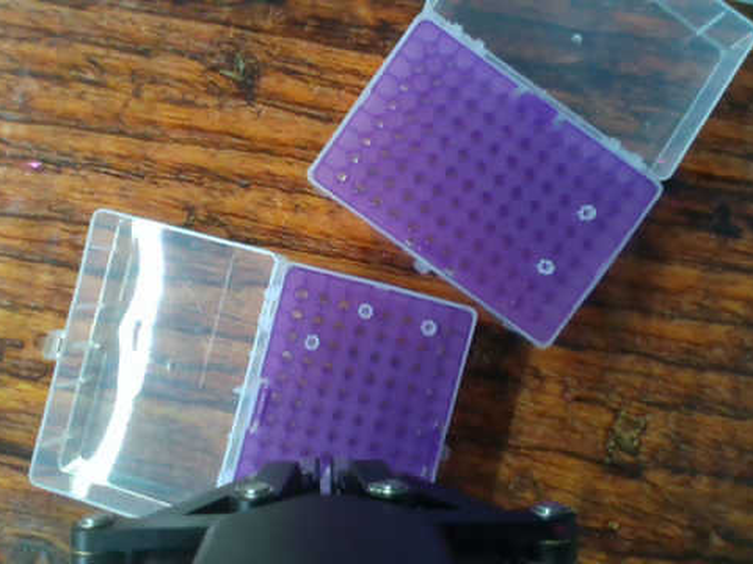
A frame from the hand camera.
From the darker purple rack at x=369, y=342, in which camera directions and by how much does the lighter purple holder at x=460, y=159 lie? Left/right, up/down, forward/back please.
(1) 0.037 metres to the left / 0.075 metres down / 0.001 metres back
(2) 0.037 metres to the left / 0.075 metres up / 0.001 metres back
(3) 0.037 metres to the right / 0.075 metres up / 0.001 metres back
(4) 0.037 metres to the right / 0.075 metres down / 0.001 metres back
3
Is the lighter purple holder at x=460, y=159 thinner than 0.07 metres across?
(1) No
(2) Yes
1
